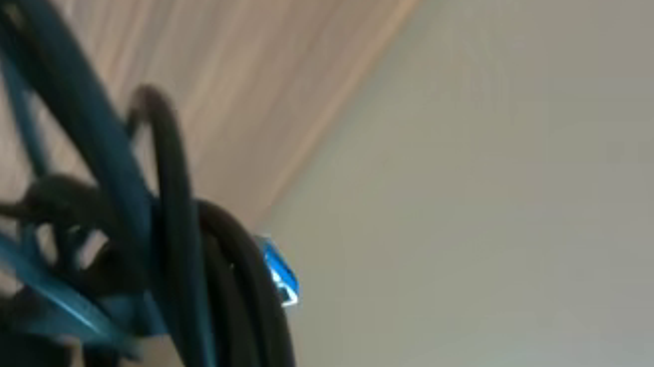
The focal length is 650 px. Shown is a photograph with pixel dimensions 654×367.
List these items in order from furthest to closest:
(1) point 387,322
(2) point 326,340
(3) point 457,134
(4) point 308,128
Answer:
(2) point 326,340
(1) point 387,322
(4) point 308,128
(3) point 457,134

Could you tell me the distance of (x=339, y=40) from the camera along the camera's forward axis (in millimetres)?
453

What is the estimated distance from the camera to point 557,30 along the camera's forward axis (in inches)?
16.90

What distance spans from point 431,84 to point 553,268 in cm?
15.9

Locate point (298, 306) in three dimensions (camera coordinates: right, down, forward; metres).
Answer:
(-0.030, 0.123, 0.649)

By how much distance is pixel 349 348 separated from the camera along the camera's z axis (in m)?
0.616

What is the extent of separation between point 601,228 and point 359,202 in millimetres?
199

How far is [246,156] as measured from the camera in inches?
19.90

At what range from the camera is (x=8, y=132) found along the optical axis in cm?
31.2

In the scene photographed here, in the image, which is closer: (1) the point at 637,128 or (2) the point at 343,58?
(1) the point at 637,128

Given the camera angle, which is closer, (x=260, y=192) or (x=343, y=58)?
(x=343, y=58)

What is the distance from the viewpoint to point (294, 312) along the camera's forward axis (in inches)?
25.84

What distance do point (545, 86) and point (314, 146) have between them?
0.206 meters

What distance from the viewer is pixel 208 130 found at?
43.8cm

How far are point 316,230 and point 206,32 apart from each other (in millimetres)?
295

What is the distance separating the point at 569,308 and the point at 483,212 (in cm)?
8.8

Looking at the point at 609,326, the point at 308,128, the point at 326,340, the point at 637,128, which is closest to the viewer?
the point at 637,128

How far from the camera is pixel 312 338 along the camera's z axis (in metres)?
0.646

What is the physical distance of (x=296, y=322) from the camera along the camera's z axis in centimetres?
65.7

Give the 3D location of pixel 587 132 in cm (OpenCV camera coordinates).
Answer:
(16.7, -3.3, 43.2)

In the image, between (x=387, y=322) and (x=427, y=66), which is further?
(x=387, y=322)

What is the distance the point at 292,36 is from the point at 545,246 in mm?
230

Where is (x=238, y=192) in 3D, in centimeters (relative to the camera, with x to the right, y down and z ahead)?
(-7.7, 0.8, 55.1)
